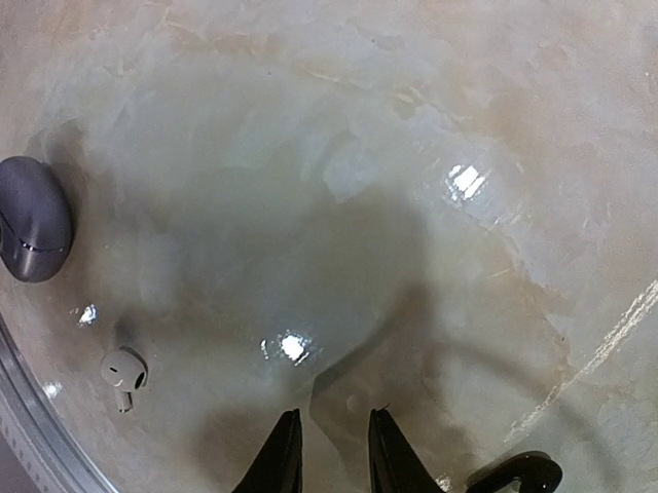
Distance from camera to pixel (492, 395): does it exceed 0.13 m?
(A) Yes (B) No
B

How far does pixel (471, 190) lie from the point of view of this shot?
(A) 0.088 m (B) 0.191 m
A

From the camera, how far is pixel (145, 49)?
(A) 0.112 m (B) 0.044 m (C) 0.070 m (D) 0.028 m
A

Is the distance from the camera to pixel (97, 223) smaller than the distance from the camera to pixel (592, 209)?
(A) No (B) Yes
A

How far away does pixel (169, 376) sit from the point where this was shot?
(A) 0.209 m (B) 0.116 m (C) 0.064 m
B

